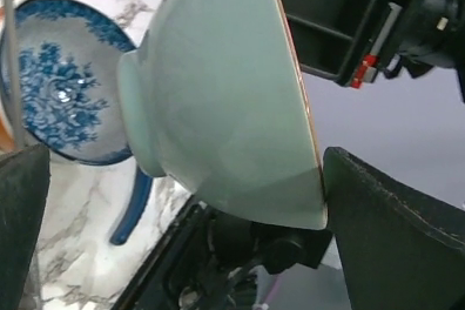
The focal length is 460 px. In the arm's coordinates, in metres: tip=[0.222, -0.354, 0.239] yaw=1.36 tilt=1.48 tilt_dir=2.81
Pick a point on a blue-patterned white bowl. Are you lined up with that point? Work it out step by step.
Blue-patterned white bowl: at (73, 46)
Where the gripper would land if it went straight down: (185, 156)
Gap right in the picture ≈ 0.055 m (measured in the arm's xy plane; from this camera angle, the point appears left of the landing spot)
Gap up in the picture ≈ 0.152 m
Picture right, in the arm's axes = (cos(yaw), sin(yaw)) = (cos(1.36), sin(1.36)) = (0.209, 0.978)
Picture up, in the arm's axes = (-sin(yaw), cos(yaw)) = (-0.978, 0.209)
Move = gap right × picture right + gap up × picture up = 0.055 × (0.209, 0.978) + 0.152 × (-0.978, 0.209) = (-0.137, 0.086) m
Goal = tip + move = (0.222, -0.354) + (-0.137, 0.086) = (0.085, -0.268) m
Distance to move = √((-0.137)² + 0.086²) = 0.162 m
Lined up (within 0.02 m)? 0.162 ≥ 0.02, so no
